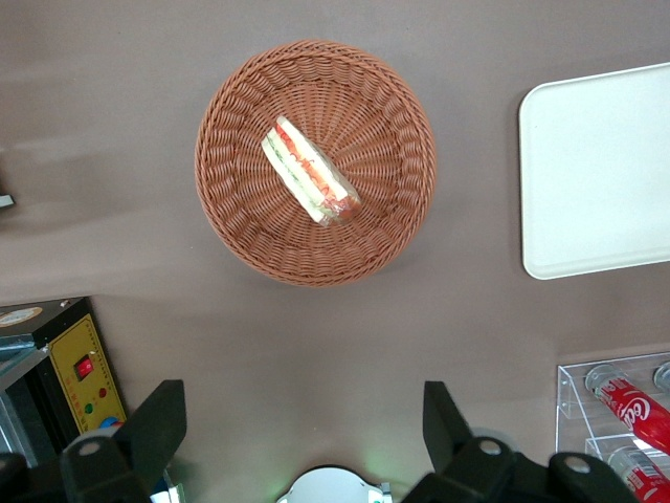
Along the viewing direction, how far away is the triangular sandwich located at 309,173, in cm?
44.9 cm
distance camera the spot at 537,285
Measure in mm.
598 mm
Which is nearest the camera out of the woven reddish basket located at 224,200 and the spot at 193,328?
the woven reddish basket located at 224,200
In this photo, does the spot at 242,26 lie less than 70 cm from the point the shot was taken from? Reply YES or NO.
YES
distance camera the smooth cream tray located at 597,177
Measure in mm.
548 mm
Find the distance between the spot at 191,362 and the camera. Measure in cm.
63.4 cm
